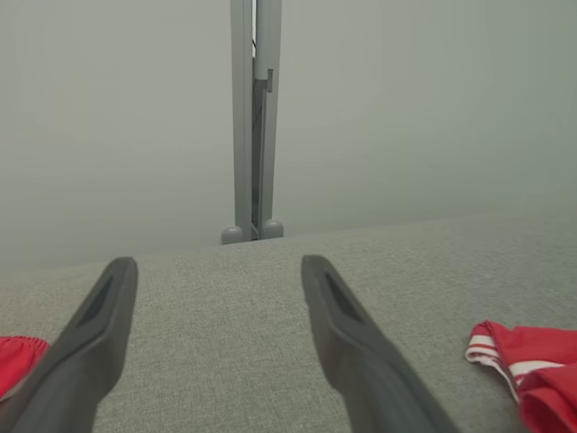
Relative to the camera, pixel (x=194, y=334) sits at a depth of 30 cm.
The z-distance from the camera to pixel (x=570, y=388) is 21 cm.
Measured from the camera, pixel (x=176, y=308) is 33 cm away.
From the lens, pixel (x=369, y=89) is about 70 cm away.
Going straight from pixel (x=350, y=98) to pixel (x=272, y=166) covers 17 cm.
Taking depth into account, pixel (x=176, y=308) and pixel (x=570, y=388) are 25 cm apart.
Along the camera's viewing axis, pixel (x=272, y=166) is 72 cm out.
